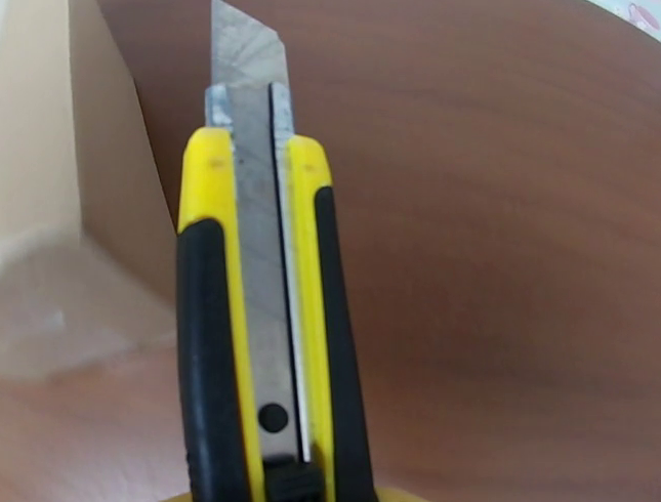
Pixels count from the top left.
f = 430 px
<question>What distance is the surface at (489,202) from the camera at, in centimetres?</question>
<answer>about 28.7 cm</answer>
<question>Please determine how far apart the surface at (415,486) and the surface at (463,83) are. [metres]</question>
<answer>about 0.299 m</answer>
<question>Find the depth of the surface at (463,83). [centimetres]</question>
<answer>about 32.3 cm</answer>
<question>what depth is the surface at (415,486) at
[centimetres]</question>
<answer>about 22.6 cm</answer>
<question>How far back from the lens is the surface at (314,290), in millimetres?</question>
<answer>about 75 mm</answer>
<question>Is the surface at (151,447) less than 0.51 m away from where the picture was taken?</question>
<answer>yep</answer>
